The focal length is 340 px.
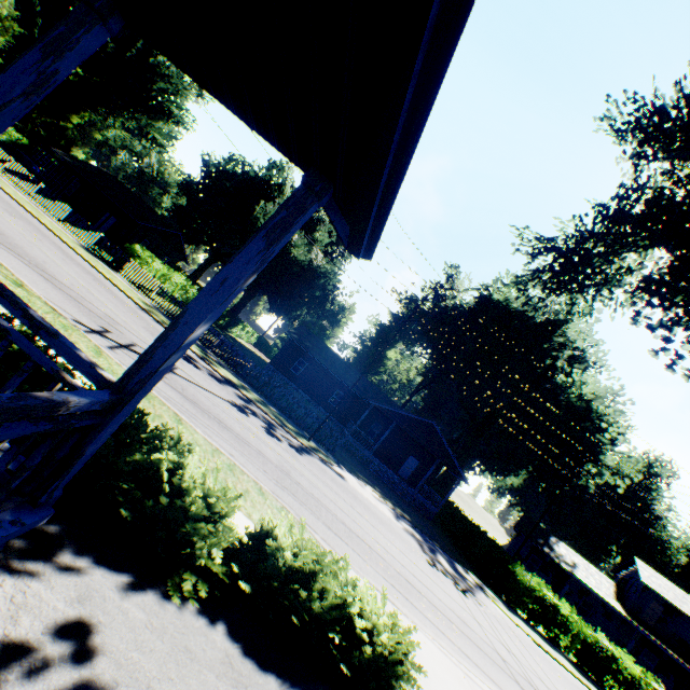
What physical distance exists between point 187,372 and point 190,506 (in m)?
9.76

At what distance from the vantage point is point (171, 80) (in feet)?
166

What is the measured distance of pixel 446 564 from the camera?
1809 cm

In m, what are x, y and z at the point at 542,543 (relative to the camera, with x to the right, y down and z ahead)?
(20.73, 20.85, 36.16)

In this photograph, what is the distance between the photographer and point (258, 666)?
4.21m

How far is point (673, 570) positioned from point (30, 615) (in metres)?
84.2

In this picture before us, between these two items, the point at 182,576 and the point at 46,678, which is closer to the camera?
the point at 46,678

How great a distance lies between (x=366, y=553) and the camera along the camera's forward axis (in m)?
10.5

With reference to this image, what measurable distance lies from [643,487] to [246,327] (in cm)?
7505

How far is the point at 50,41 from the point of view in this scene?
2.95 metres

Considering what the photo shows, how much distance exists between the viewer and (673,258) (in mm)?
12648

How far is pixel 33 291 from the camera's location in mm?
8992

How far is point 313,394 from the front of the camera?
115ft

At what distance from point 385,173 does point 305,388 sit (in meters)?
33.5

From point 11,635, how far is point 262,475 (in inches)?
286

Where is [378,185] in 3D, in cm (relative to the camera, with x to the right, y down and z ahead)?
(22, -105, 227)

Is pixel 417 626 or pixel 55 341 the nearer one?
pixel 55 341

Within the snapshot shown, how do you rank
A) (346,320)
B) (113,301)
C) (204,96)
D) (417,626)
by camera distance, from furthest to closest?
(346,320) → (204,96) → (113,301) → (417,626)

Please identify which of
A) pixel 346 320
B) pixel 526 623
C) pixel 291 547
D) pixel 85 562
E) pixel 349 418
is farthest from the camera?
pixel 346 320

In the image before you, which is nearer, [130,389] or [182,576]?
[130,389]

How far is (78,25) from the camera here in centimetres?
299

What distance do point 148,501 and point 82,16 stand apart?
5.06 m

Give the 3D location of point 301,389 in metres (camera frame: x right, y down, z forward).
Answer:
(-4.42, 4.53, 34.94)
